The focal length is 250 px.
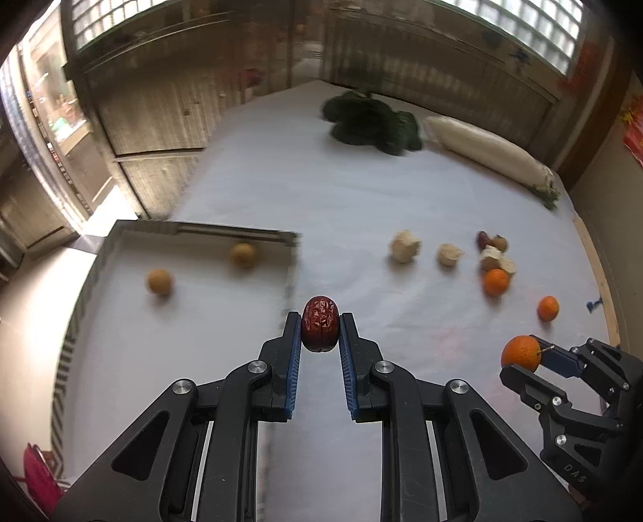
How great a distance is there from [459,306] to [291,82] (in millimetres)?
578

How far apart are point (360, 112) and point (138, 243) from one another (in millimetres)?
368

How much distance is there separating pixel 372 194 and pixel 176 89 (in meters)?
0.643

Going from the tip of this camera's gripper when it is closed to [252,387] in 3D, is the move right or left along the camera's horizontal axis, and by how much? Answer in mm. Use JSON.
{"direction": "left", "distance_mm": 21}

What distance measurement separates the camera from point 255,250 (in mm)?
223

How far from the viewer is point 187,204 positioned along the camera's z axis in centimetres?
27.9

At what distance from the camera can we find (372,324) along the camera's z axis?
21.5cm

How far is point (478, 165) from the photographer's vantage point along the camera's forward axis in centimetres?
37.1

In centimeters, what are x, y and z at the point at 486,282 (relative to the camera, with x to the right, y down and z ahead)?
(18.9, 2.2, 23.3)

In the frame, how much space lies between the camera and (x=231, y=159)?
0.327 m

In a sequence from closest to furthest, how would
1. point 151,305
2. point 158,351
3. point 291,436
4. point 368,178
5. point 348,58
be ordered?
point 291,436
point 158,351
point 151,305
point 368,178
point 348,58

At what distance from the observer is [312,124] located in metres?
0.386

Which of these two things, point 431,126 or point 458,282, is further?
point 431,126

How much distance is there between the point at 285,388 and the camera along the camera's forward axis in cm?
7.4

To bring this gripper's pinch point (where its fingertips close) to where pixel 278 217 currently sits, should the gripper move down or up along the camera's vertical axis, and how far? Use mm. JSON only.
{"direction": "up", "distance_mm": 85}

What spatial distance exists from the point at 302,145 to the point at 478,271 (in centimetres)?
30.3

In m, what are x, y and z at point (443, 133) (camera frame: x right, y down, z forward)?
(0.221, -0.229, 0.354)

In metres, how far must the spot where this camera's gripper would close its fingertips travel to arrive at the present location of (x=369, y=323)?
0.098

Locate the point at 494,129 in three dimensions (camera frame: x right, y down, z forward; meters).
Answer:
(0.475, -0.361, 0.473)

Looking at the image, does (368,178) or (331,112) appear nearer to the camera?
(368,178)

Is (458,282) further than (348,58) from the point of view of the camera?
No

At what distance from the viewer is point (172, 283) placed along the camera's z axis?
209mm

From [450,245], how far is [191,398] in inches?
10.70

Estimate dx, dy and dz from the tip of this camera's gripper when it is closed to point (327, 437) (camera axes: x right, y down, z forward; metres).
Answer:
(0.007, 0.105, 0.031)

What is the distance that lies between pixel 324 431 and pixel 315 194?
254 millimetres

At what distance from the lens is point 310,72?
17.67 inches

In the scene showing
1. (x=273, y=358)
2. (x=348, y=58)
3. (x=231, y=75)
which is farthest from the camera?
(x=231, y=75)
